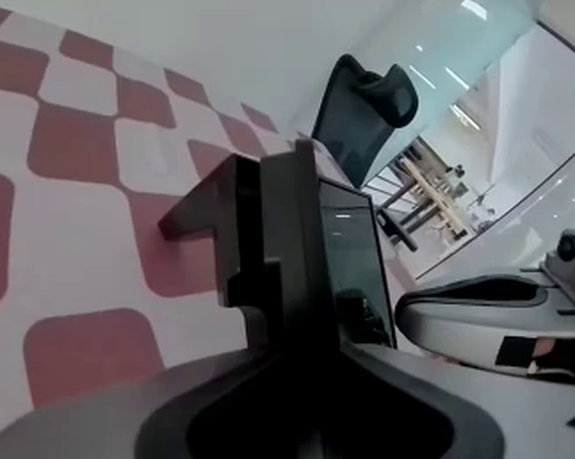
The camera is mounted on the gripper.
**I want the one farther from the camera, the spot at pixel (x=73, y=221) or the chair.**
chair

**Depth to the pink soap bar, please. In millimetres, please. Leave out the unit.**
no pink soap bar in this image

